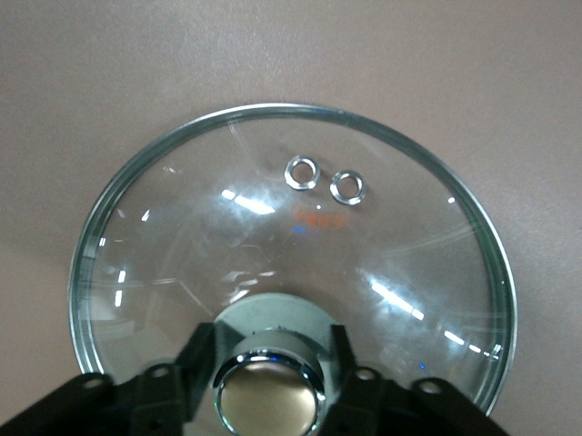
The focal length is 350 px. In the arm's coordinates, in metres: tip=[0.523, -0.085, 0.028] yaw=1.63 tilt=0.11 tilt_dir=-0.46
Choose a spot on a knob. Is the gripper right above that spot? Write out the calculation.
Knob: pixel (268, 395)
Spot straight below the gripper: (271, 355)
Gap right in the picture ≈ 0.002 m
Gap up in the picture ≈ -0.001 m
Picture right, in the arm's axes = (cos(yaw), sin(yaw)) = (cos(1.63), sin(1.63)) = (-0.059, 0.998)
Picture up, in the arm's axes = (-sin(yaw), cos(yaw)) = (-0.998, -0.059)
Move = gap right × picture right + gap up × picture up = 0.002 × (-0.059, 0.998) + (-0.001) × (-0.998, -0.059) = (0.001, 0.002) m
Target = tip + move = (0.523, -0.085) + (0.001, 0.002) = (0.524, -0.083) m
Length of the move = √(0.001² + 0.002²) = 0.002 m
Lined up (within 0.02 m)? 0.002 < 0.02, so yes
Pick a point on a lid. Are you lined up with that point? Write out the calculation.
Lid: pixel (291, 263)
Spot straight below the gripper: (271, 355)
Gap right in the picture ≈ 0.008 m
Gap up in the picture ≈ 0.035 m
Picture right, in the arm's axes = (cos(yaw), sin(yaw)) = (cos(1.63), sin(1.63)) = (-0.059, 0.998)
Picture up, in the arm's axes = (-sin(yaw), cos(yaw)) = (-0.998, -0.059)
Move = gap right × picture right + gap up × picture up = 0.008 × (-0.059, 0.998) + 0.035 × (-0.998, -0.059) = (-0.035, 0.006) m
Target = tip + move = (0.523, -0.085) + (-0.035, 0.006) = (0.488, -0.079) m
Length of the move = √((-0.035)² + 0.006²) = 0.036 m
Lined up (within 0.02 m)? 0.036 ≥ 0.02, so no
